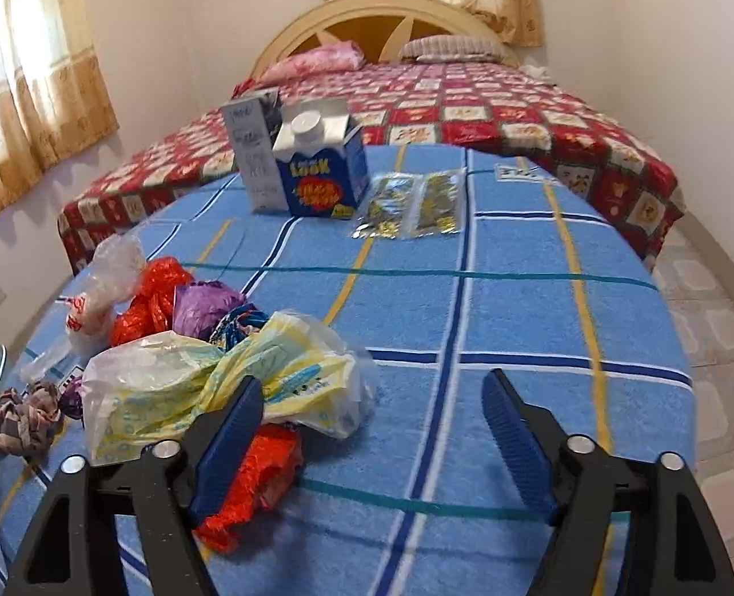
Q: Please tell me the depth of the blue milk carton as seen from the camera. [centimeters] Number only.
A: 31.4
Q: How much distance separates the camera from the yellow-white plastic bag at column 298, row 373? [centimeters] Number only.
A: 15.9
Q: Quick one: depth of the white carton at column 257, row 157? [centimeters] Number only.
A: 33.3
